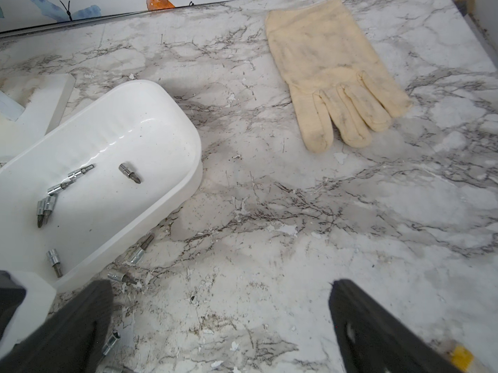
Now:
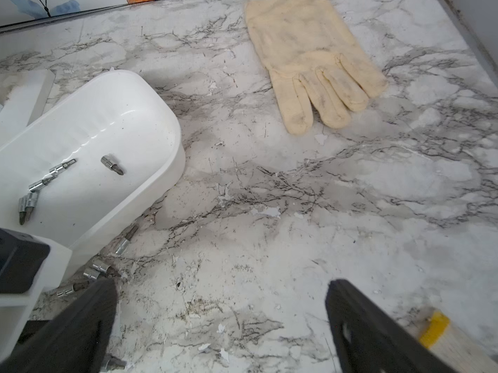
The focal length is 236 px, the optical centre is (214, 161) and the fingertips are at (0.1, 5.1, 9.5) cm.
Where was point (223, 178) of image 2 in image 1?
[240, 192]
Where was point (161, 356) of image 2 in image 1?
[173, 370]
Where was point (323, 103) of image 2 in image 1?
[343, 121]
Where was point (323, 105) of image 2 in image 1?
[344, 123]
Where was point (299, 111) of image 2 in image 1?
[319, 128]
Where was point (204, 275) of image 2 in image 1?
[218, 291]
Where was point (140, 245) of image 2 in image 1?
[155, 255]
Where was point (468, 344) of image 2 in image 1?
out of view
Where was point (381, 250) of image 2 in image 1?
[400, 276]
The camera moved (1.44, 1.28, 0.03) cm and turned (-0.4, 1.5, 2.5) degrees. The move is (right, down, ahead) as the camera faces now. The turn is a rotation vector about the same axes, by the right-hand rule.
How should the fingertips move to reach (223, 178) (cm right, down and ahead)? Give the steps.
In image 1: (240, 192)
Lens distortion: small
Corrected for the turn = (240, 192) rotated by (0.4, -1.5, -2.5) degrees = (235, 189)
Shift in x = 235 - 223 = 12 px
Pixels from centre = 235 - 214 = 21 px
Depth = (focal length × move right - pixels from centre × move ahead) / shift = (236 × 1.44 - 21 × 0.03) / 12 = (339.84 - 0.63) / 12 = 339.21 / 12 = 28.3 cm
Right of the camera = (x - centre x) × depth / focal length = (223 - 214) × 28.3 / 236 = 1.1 cm
Down from the camera = (y - centre y) × depth / focal length = (178 - 161) × 28.3 / 236 = 2.0 cm
Offset = (right, down, depth) - fingertips = (1.1, 2.0, 28.3) - (0.1, 5.1, 9.5) = (1.0, -3.1, 18.8) cm
Is that point where the fingertips would close? no
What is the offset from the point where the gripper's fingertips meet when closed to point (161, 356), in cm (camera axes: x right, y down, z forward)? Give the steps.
In image 1: (173, 370)
Lens distortion: small
Corrected for the turn = (173, 370) rotated by (0.4, -1.5, -2.5) degrees = (176, 370)
Shift in x = 176 - 161 = 15 px
Pixels from centre = 176 - 214 = -38 px
Depth = (focal length × move right - pixels from centre × move ahead) / shift = (236 × 1.44 - (-38) × 0.03) / 15 = (339.84 - (-1.14)) / 15 = 340.98 / 15 = 22.7 cm
Right of the camera ≈ -5.2 cm
Down from the camera ≈ 17.5 cm
Offset = (right, down, depth) - fingertips = (-5.2, 17.5, 22.7) - (0.1, 5.1, 9.5) = (-5.3, 12.4, 13.2) cm
Is that point where the fingertips would close? no
